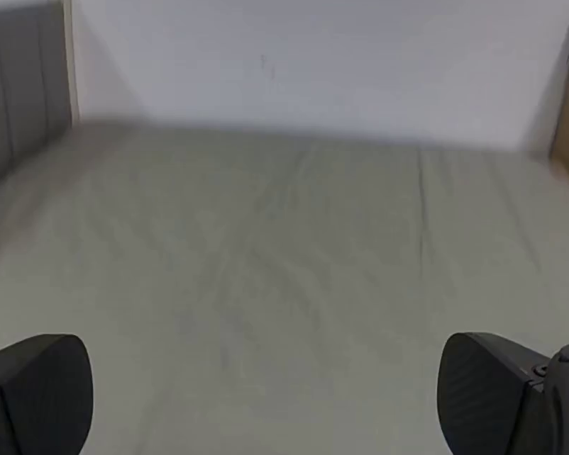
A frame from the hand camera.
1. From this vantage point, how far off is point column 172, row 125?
about 109.7 centimetres
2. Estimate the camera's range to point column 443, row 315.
about 52.3 centimetres
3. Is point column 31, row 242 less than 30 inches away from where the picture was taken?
yes
